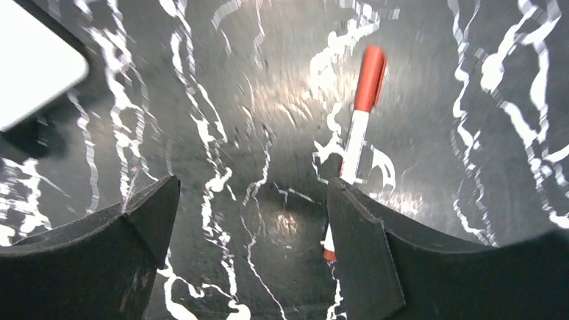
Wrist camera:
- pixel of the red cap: (x=371, y=79)
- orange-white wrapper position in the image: no orange-white wrapper visible
